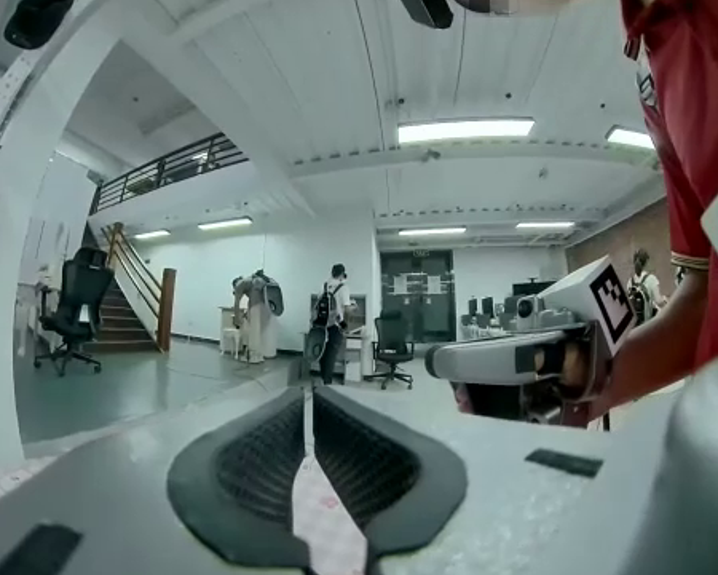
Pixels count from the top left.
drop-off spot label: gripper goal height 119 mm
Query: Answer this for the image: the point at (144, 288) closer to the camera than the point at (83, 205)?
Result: No.
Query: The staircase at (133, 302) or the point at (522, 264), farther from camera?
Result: point at (522, 264)
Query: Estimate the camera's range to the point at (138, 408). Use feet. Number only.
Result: 3.8
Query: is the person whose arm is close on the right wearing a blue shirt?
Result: no, the shirt is red.
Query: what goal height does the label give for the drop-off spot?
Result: 119 mm
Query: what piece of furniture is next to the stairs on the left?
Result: a black office chair
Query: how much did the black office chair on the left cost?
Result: i can't tell its price from a photo.
